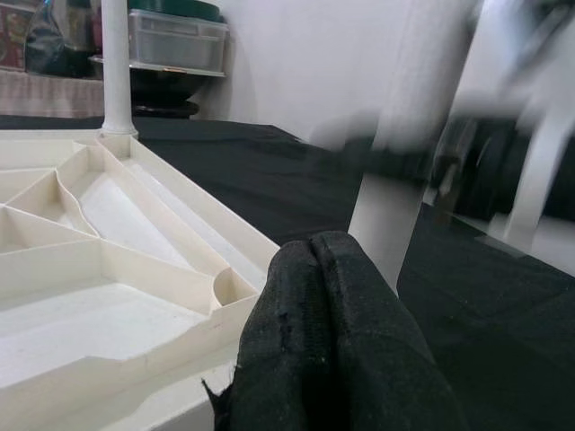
What distance separates the spot at pixel 119,307 from the camera?
a) 41.1 centimeters
b) 24.5 centimeters
c) 69.0 centimeters
Answer:
b)
How far back from the lens is the spot at pixel 516,289?
a) 77.9 centimeters
b) 40.2 centimeters
Answer:
b)
Which lies at a shorter distance from the camera: the spot at pixel 448,400 or the spot at pixel 76,316?
a) the spot at pixel 76,316
b) the spot at pixel 448,400
Answer:
b)
Which object lies further away from the lens, the spot at pixel 133,206 or the spot at pixel 283,205?
a) the spot at pixel 133,206
b) the spot at pixel 283,205
Answer:
b)
